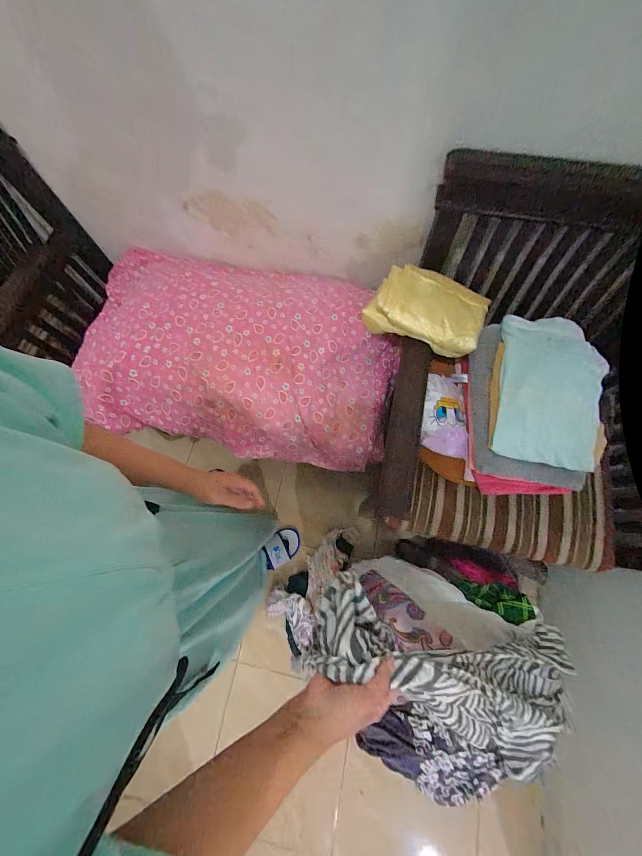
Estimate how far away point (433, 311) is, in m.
0.627
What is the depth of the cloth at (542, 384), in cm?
56.2
